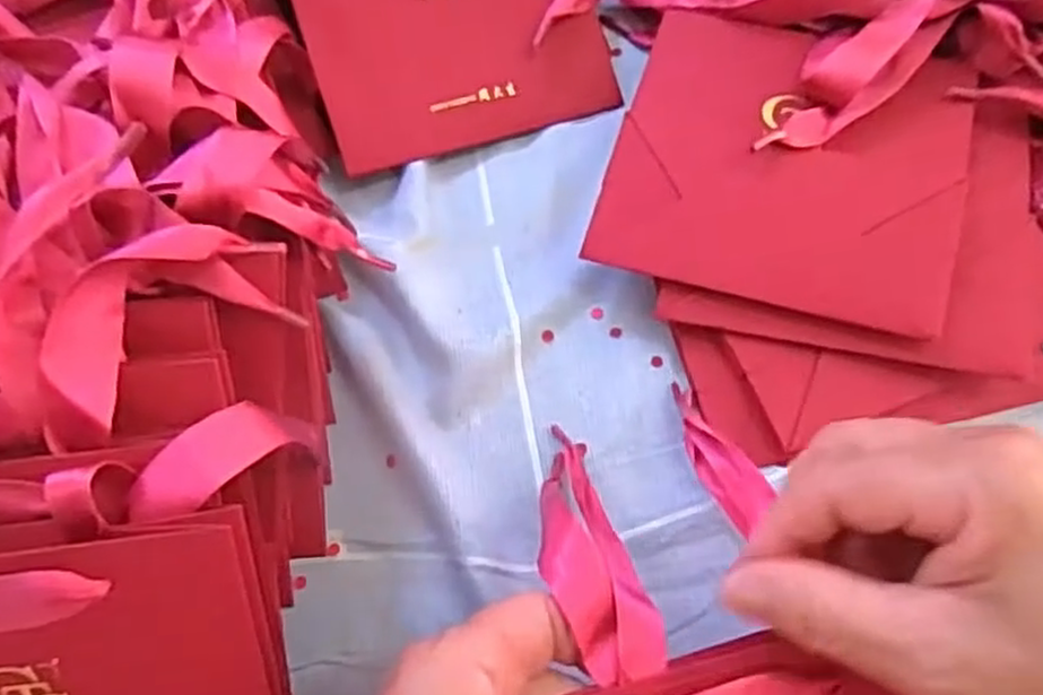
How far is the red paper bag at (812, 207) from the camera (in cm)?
34.3
